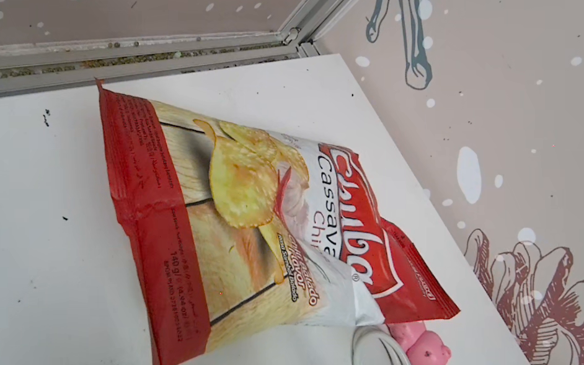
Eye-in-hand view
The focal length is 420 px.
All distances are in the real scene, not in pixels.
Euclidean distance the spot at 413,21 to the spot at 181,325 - 46.6cm.
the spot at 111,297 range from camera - 23.6cm.
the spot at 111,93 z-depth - 27.8cm.
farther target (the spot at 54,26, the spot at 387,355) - The spot at 387,355.
